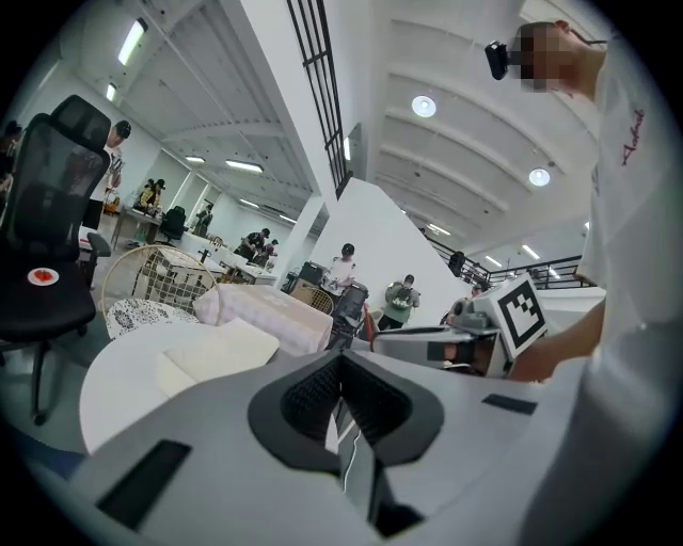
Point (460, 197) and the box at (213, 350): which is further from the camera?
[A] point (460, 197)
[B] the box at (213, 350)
[A]
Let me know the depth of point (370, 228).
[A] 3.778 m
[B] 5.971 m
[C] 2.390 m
[A]
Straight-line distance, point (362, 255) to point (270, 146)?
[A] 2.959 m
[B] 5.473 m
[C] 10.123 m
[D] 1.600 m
[A]
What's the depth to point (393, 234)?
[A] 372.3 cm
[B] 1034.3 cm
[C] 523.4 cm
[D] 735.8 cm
[A]
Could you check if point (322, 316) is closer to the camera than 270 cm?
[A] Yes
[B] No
[A]
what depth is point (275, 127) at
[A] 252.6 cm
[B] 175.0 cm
[B]
